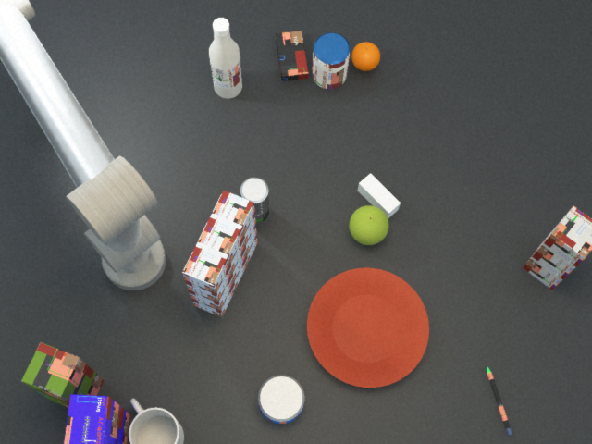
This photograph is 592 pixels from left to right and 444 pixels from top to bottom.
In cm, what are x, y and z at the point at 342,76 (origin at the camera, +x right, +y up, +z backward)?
(9.7, 30.4, -181.3)

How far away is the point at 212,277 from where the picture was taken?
1472 mm

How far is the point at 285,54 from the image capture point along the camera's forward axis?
1851 mm

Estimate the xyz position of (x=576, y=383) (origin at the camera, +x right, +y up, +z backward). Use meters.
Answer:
(0.528, -0.304, -1.635)

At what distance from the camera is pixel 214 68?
1740mm

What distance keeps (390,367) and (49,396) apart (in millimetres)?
617

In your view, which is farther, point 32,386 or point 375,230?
point 375,230

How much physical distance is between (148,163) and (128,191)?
521 mm

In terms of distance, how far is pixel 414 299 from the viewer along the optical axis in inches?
65.69

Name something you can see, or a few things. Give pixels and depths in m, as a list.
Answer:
- bottle (225, 61): 1.702 m

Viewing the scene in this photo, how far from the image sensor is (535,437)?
1599 millimetres

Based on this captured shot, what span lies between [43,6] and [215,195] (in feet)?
1.95

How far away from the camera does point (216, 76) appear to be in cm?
176.1

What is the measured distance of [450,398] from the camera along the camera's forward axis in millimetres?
1622

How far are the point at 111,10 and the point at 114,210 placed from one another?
0.80m

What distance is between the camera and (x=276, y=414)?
1572mm

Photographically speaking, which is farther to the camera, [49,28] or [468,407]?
[49,28]

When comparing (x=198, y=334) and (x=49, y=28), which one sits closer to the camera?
(x=198, y=334)
